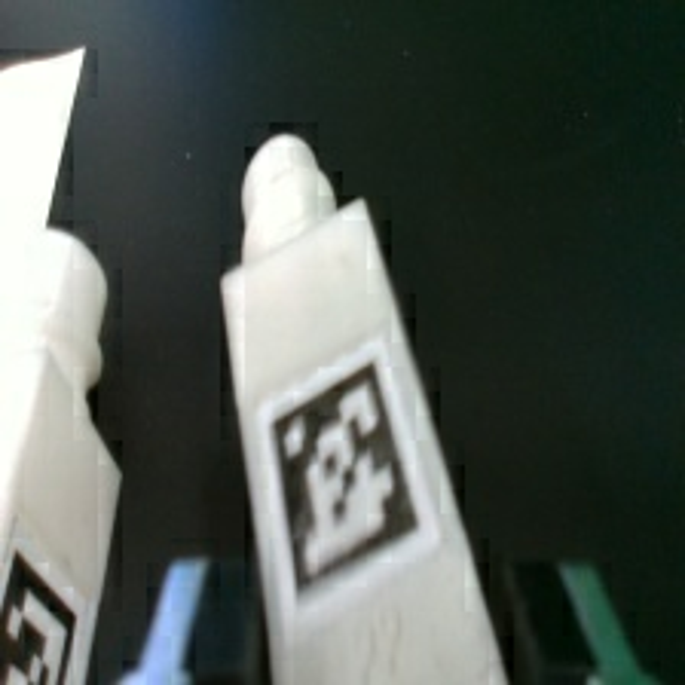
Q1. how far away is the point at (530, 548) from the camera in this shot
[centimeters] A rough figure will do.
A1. 10 cm.

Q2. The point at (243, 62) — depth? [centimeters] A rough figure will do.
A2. 17 cm.

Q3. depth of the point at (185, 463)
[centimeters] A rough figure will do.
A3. 12 cm.

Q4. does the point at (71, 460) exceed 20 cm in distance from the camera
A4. No.

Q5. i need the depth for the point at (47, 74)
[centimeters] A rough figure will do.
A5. 18 cm.

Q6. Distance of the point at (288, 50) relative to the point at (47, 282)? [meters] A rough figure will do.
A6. 0.09 m.

